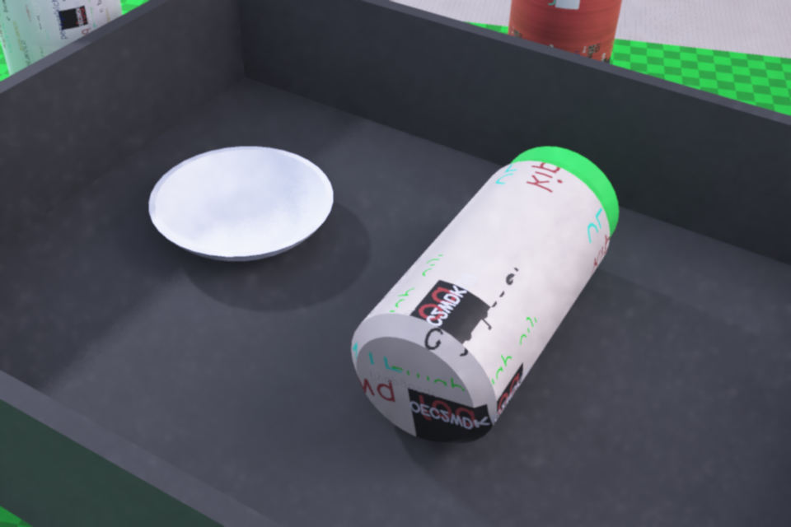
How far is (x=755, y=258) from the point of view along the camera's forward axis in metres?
0.458

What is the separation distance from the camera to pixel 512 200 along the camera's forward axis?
386 millimetres

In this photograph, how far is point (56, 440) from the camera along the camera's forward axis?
281 mm

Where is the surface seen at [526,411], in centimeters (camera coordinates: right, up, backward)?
(5.3, -6.0, -38.1)

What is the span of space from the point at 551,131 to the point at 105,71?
22.6 centimetres

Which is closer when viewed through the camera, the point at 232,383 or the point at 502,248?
the point at 502,248

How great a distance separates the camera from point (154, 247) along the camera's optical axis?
452 mm

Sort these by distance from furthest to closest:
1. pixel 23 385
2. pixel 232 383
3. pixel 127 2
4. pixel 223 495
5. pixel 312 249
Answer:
pixel 127 2, pixel 312 249, pixel 232 383, pixel 23 385, pixel 223 495

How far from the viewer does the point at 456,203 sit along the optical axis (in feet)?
1.590

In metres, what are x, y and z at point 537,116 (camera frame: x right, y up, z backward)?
(0.073, 0.075, -0.482)

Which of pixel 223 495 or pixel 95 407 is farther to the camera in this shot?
pixel 95 407

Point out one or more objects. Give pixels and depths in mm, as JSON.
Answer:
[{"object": "jar", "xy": [486, 297], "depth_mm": 344}]

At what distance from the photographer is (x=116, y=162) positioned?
19.72 inches

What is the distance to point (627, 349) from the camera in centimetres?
40.9

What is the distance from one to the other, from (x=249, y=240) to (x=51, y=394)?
0.386ft

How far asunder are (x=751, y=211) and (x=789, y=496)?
15.0 cm

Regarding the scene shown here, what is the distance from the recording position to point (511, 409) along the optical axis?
38.1 centimetres

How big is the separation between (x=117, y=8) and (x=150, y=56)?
4.1cm
